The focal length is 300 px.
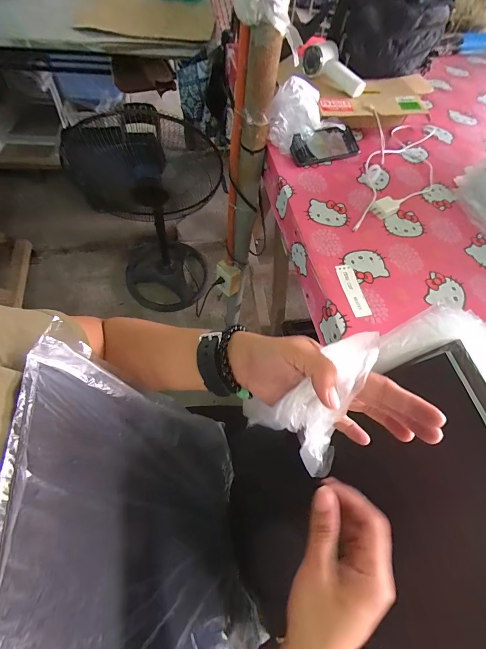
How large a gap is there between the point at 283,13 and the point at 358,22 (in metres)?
0.275

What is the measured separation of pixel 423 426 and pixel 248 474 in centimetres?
73.0

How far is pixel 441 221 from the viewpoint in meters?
0.632

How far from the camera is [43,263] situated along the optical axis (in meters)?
1.533

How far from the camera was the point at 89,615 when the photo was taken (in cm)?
20.2

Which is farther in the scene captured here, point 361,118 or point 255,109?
point 361,118

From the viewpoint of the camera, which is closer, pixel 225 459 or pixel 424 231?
pixel 225 459

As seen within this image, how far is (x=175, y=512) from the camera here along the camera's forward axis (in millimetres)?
331

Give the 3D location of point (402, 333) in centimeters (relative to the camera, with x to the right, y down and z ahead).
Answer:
(18.8, 1.1, 36.1)

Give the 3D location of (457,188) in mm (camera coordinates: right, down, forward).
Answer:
(470, -297, 667)

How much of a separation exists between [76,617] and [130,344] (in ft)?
0.697

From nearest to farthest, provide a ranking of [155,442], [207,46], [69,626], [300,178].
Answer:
1. [69,626]
2. [155,442]
3. [300,178]
4. [207,46]

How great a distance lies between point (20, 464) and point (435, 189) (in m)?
0.834

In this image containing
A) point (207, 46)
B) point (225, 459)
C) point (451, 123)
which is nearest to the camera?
point (225, 459)

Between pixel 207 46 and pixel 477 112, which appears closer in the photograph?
pixel 477 112

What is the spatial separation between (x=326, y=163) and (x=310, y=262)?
285 millimetres

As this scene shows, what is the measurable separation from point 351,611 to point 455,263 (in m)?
0.578

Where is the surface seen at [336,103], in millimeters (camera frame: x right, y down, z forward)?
(211, -501, 691)

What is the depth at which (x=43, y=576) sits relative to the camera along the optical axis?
182 millimetres

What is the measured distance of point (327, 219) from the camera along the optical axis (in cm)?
61.3

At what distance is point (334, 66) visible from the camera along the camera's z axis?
0.713 m

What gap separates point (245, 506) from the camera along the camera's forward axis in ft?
2.708

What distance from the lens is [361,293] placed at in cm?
53.1
